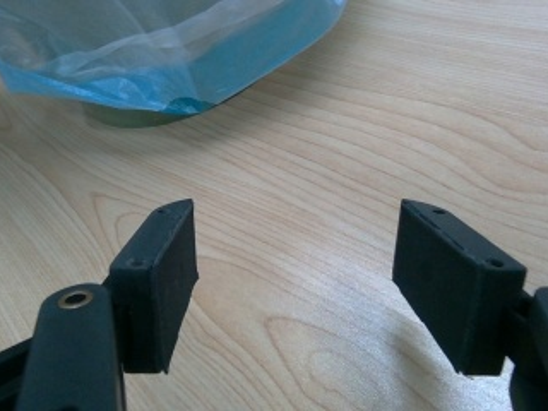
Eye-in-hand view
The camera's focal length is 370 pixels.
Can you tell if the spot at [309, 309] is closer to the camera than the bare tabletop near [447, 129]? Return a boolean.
true

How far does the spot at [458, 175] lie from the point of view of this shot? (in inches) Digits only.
6.1

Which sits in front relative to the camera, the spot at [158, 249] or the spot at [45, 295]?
spot at [158, 249]

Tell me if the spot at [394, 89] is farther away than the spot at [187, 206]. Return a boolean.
true

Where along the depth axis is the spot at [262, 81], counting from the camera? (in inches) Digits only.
9.2

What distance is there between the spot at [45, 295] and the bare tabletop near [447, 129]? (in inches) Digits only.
7.8

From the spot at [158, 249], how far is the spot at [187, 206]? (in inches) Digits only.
1.0

